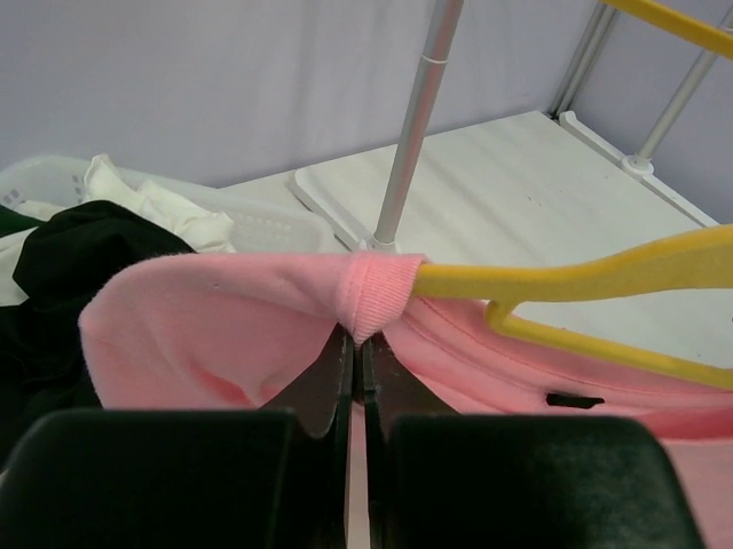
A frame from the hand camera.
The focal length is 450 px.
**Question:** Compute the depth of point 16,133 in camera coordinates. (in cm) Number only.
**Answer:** 45.2

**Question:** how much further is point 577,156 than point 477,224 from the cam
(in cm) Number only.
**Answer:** 16.1

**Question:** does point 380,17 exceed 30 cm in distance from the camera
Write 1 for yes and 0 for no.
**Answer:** 1

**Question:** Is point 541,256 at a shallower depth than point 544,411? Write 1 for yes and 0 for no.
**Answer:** 0

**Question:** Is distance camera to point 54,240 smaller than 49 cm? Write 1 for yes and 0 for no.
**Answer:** 1

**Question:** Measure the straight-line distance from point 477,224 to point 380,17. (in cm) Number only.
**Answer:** 30.4

